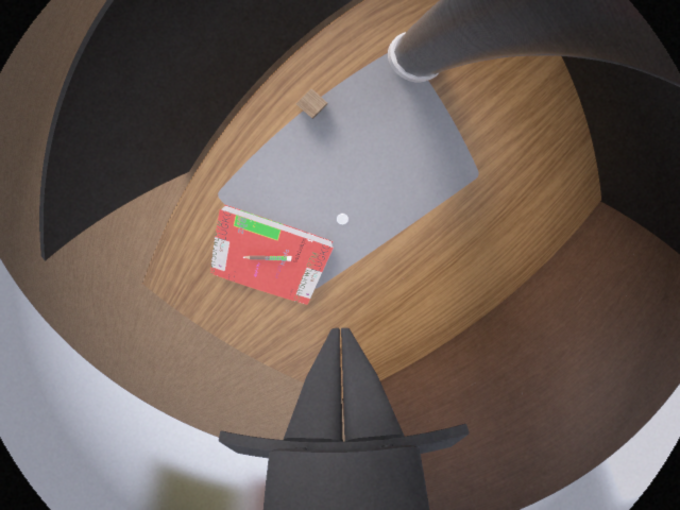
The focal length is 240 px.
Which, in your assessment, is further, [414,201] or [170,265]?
[170,265]

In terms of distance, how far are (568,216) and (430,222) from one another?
45.8 cm

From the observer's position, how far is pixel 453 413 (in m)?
0.481

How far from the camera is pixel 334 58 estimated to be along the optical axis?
287mm

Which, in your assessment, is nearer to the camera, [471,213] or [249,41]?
[471,213]

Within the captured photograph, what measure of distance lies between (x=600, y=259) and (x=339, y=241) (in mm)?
709

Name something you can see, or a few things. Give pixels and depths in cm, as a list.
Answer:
- cube (311, 103): 29.7 cm
- pencil (269, 257): 42.3 cm
- coin (342, 219): 42.7 cm

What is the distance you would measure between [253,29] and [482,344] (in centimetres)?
109.2

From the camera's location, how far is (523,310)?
511 millimetres

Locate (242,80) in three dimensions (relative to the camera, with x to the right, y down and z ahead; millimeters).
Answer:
(-363, -653, 678)

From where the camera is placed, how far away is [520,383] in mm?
402

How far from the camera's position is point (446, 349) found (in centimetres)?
63.4

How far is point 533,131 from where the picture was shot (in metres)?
0.338

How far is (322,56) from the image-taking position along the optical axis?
28.4cm

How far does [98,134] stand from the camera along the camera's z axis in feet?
0.839

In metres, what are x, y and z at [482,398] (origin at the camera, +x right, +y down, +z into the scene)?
(0.358, 0.360, 0.450)

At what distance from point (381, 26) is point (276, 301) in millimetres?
578

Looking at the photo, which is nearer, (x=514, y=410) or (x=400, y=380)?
(x=514, y=410)
